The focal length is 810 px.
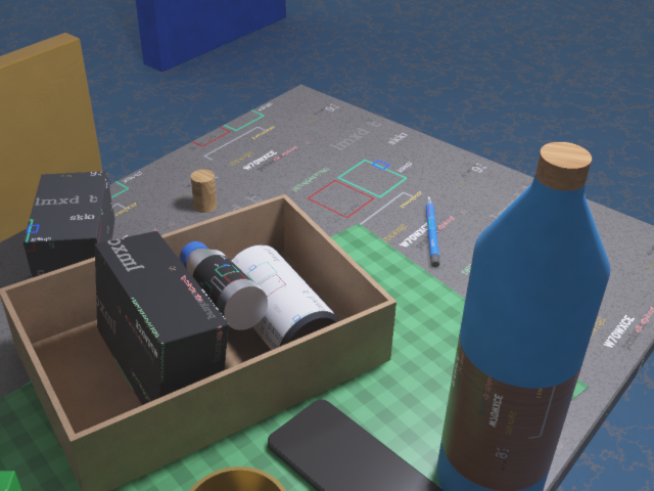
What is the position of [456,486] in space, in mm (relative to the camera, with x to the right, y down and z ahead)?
(102, 190, 637)

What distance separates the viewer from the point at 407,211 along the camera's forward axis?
3.190 ft

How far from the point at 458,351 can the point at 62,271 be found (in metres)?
0.384

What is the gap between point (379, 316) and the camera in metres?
0.727

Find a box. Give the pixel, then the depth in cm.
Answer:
(67, 220), 82.9 cm

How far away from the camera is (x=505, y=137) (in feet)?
8.856

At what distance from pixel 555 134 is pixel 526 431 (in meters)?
2.298

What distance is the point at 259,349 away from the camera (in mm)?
778

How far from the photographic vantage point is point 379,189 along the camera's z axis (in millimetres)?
1008

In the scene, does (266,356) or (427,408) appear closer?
(266,356)

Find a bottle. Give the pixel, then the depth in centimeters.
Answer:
[524,331], 51.5 centimeters

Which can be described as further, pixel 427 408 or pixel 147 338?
pixel 427 408

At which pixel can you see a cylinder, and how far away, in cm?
[203,190], 94.1 cm

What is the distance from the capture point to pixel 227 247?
84.9 centimetres

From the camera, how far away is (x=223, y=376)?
0.654 m

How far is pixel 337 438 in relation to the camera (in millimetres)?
690

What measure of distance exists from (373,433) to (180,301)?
0.203 meters

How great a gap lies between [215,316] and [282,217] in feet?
0.741

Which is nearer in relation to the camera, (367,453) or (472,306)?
(472,306)

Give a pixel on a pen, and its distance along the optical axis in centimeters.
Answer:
(432, 234), 92.0 centimeters

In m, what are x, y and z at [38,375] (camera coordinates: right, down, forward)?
(-0.235, 0.106, 0.657)
